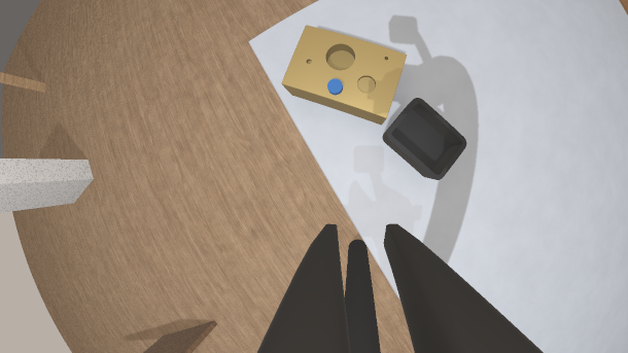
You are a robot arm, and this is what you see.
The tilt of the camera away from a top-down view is 9°.
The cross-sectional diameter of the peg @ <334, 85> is 2.0 centimeters.
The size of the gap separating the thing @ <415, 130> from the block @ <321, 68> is 1.1 centimeters.
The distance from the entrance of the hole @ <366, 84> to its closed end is 0.7 centimeters.
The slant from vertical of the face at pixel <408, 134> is 90°.
